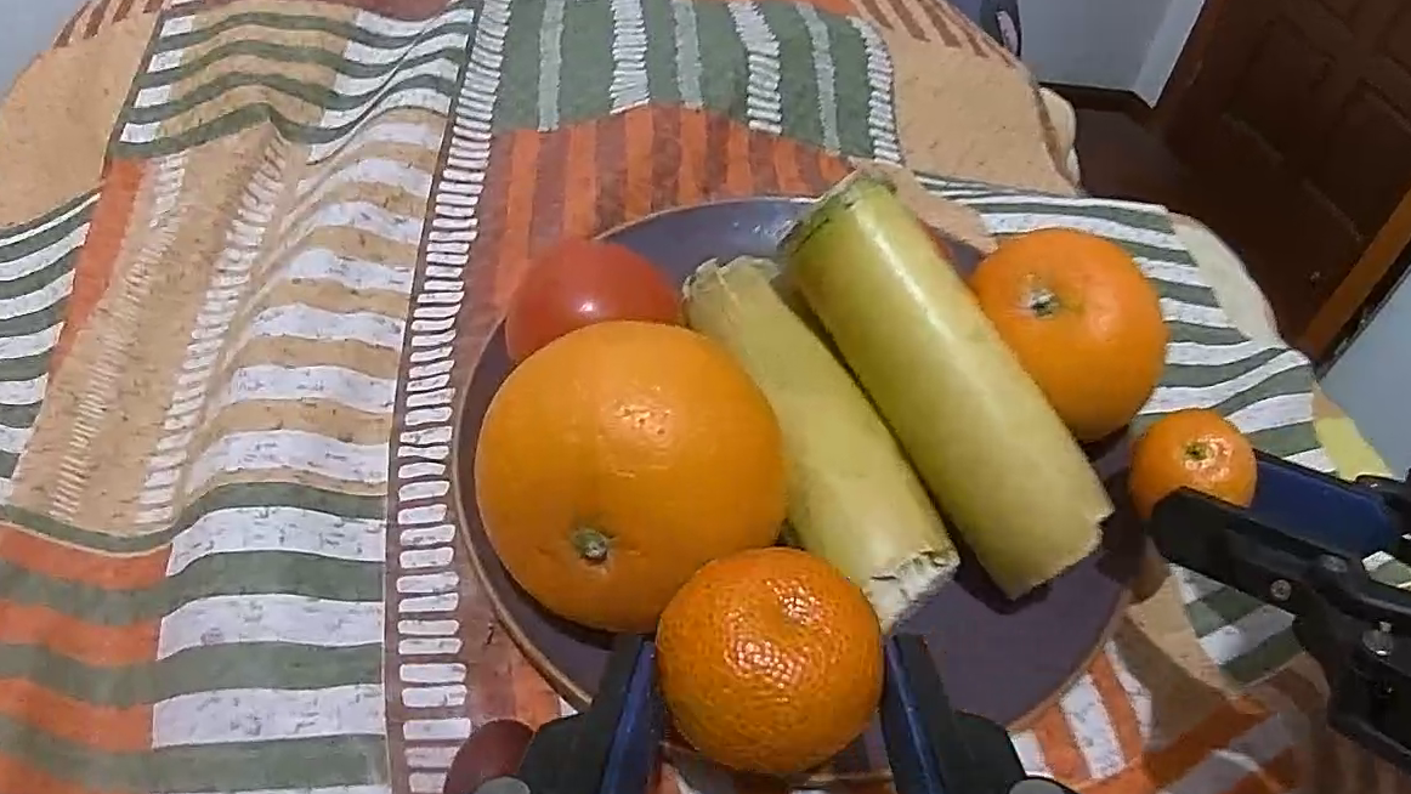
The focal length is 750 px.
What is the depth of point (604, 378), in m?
0.138
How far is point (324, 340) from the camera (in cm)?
19.7
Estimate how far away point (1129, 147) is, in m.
1.772
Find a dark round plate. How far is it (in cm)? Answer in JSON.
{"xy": [1004, 656], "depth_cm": 17.4}
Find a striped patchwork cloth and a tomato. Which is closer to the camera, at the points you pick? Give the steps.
Striped patchwork cloth: pixel (141, 595), depth ≈ 15.3 cm
Tomato: pixel (579, 283), depth ≈ 18.0 cm
Compare the depths: 15.3 < 18.0
Closer to the camera: striped patchwork cloth
